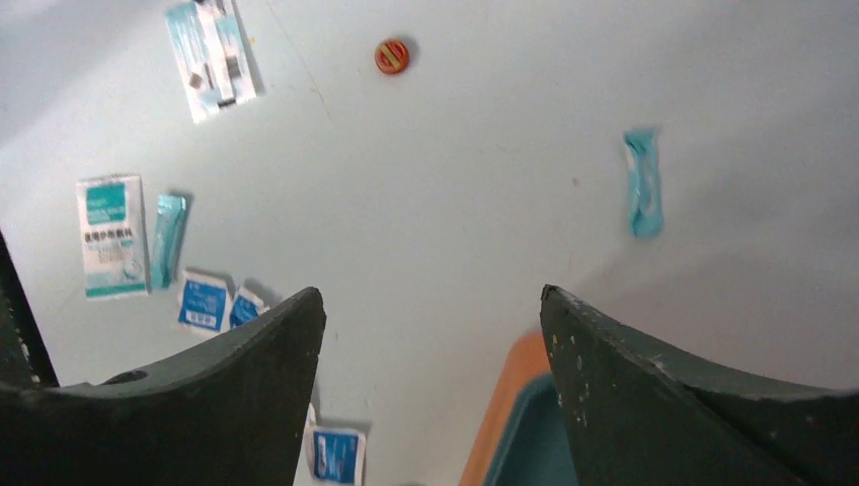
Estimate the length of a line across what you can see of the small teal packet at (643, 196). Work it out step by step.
Actual span ≈ 7.8 cm
Endpoints: (639, 129), (647, 238)
Span in pixels = √((647 - 639)² + (238 - 129)²) = 109 px
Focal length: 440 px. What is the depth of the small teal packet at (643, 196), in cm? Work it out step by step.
Distance from the camera = focal length × actual span / span in pixels = 440 × 7.8 / 109 = 31.5 cm
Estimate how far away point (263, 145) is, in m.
0.348
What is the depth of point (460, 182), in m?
0.326
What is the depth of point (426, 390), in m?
0.325
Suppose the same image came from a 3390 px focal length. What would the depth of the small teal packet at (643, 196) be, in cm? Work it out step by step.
Distance from the camera = focal length × actual span / span in pixels = 3390 × 7.8 / 109 = 242.6 cm
